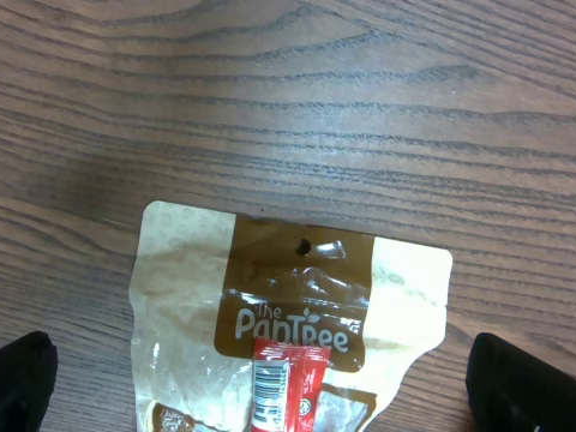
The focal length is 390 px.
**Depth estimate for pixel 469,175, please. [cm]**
20.1 cm.

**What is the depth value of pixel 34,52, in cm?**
16.2 cm.

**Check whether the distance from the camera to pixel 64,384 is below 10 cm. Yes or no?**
No.

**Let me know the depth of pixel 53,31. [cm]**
16.2 cm.

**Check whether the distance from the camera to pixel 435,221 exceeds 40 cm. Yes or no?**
No.

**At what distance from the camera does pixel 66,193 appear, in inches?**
6.9 in.

